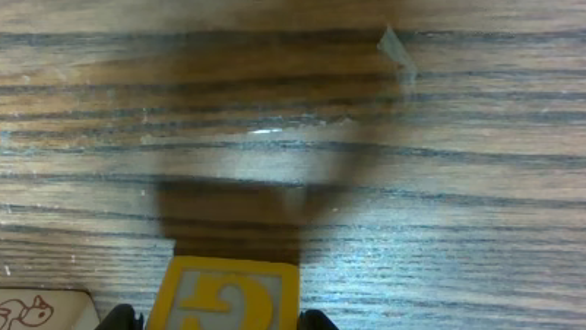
depth at the spot at (582, 59):
0.083 m.
the spot at (360, 50) z distance from camera:
0.083 m.
spatial distance the spot at (387, 276) to the spot at (518, 63):
0.051 m.
depth to the spot at (387, 276):
0.109 m.
more distant of the spot at (518, 63) / the spot at (15, 263):
The spot at (15, 263).
